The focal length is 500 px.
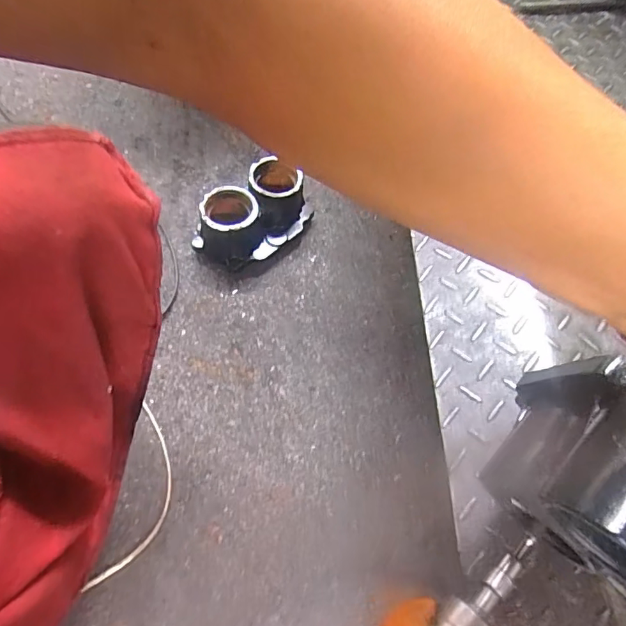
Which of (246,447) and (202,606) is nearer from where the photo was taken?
(202,606)

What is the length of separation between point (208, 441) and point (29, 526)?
27.1 cm

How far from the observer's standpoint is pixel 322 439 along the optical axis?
0.694 meters

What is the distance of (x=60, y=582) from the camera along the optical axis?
460mm

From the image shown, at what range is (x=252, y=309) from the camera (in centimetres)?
78.3

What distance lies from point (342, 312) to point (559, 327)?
0.379 m

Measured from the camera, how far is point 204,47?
0.560 feet

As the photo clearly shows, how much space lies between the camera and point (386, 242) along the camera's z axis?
866 mm

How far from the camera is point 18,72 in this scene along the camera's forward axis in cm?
96.7

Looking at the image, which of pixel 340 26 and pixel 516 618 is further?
pixel 516 618

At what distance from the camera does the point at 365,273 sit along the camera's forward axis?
83.1 cm

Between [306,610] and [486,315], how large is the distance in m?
0.409

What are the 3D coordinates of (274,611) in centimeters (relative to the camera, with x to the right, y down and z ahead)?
(-4.6, 35.4, 59.4)

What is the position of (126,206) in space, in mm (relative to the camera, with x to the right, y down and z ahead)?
(-145, -83, 388)

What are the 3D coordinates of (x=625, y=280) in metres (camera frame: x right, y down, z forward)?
(0.109, -0.011, 0.175)

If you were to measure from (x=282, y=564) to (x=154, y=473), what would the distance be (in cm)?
20.2

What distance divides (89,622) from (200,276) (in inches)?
18.85

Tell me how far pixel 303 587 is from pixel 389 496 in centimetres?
15.7

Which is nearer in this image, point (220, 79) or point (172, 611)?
point (220, 79)

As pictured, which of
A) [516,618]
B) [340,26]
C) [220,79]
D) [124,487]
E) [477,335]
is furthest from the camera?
[124,487]

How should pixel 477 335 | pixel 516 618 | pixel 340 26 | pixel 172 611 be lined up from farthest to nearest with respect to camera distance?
pixel 172 611
pixel 477 335
pixel 516 618
pixel 340 26

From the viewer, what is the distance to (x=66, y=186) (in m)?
0.343

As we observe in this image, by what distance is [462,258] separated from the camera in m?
0.519
